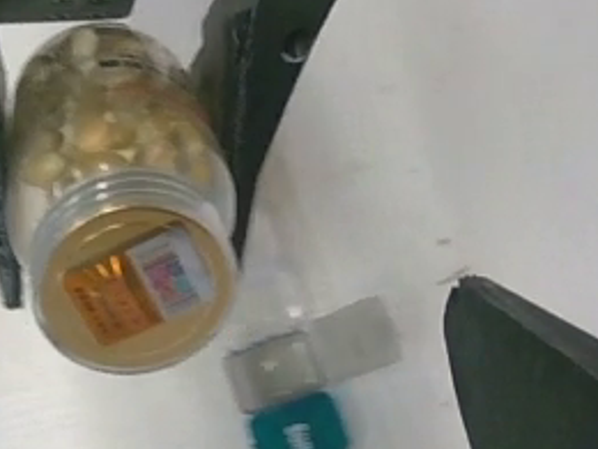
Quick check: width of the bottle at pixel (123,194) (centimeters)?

5.0 centimeters

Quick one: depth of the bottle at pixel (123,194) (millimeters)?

171 millimeters

